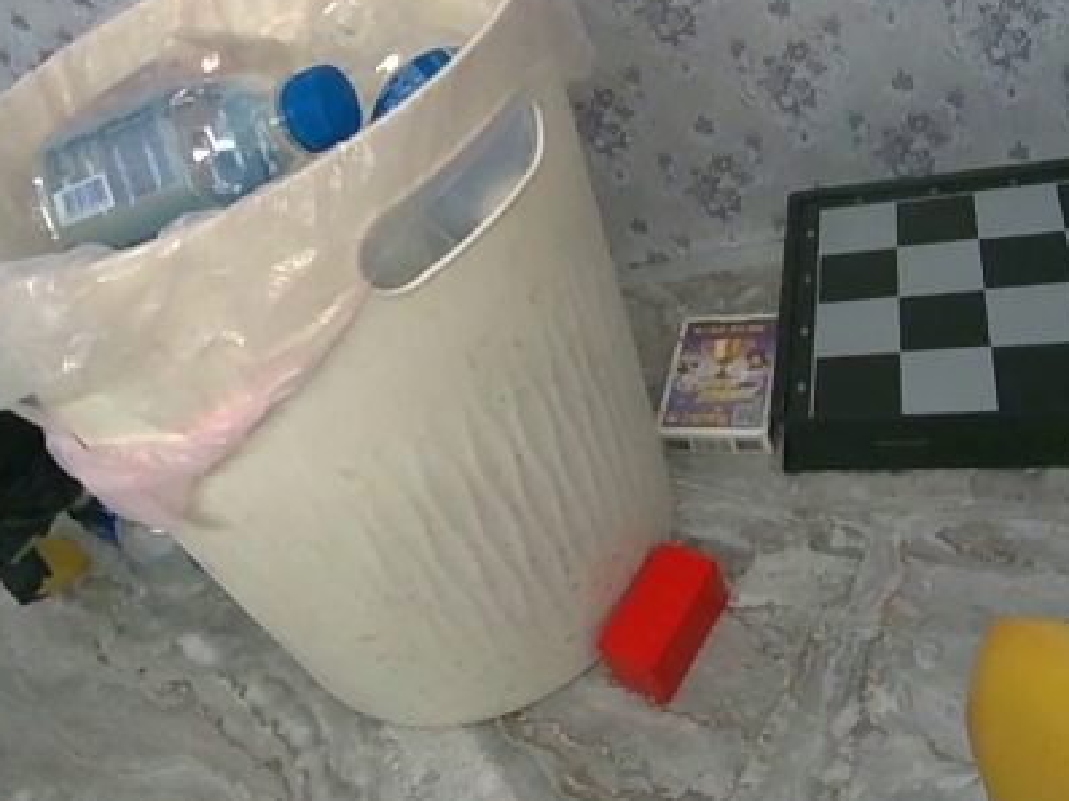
Planning a pinch grasp on the small red block: how wide is it? -> Approximately 0.038 metres.
Does the bin or the checkerboard sit farther from the camera? -> The checkerboard.
Determine the length of the small red block. -> Approximately 0.066 metres.
Taking depth into account, what's the distance between the bin seen at (436, 517) and the checkerboard seen at (1064, 310)? -> Approximately 0.318 metres.
the depth at the bottle seen at (181, 149)? -> Approximately 0.420 metres.
